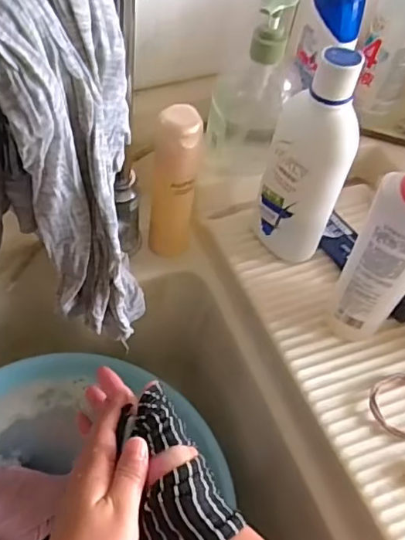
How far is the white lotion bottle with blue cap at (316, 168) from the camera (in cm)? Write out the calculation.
Opposite edges: (344, 47), (280, 259)
Actual span ≈ 19.2 cm
Span in the image = √((344 - 280)² + (259 - 47)²) = 221 px
Focal length ≈ 540 px
Distance from the camera = focal length · actual span / span in the image = 540 · 19.2 / 221 = 46.9 cm
